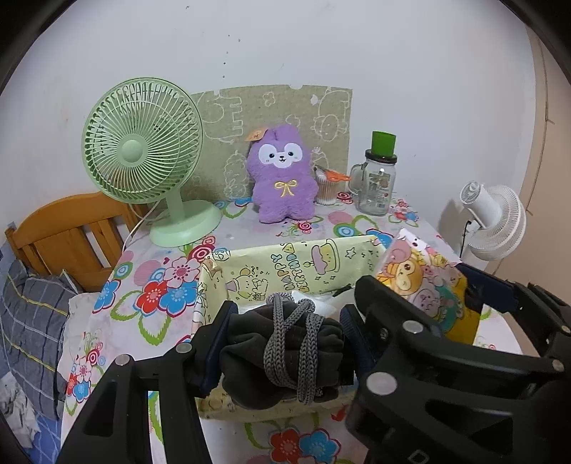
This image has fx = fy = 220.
Taking the spot at pixel (120, 328) as the reference, how far behind it is the spot at pixel (316, 69) in depth? (Unit: centimeters) 13.4 cm
Taking the spot at pixel (143, 334) as the reference, how far behind it is the spot at pixel (225, 88) in depth? (Unit: centimeters) 14.0 cm
Taking the spot at pixel (223, 272) as the reference, how far behind it is the spot at pixel (245, 206) in depth? (Unit: centimeters) 28.3 cm
For this image, is the spot at pixel (160, 97) less than 50 cm away from the camera? yes
Tell me how far it is between the spot at pixel (160, 97) and the spot at pixel (120, 328). (Unit: centimeters) 34.7 cm
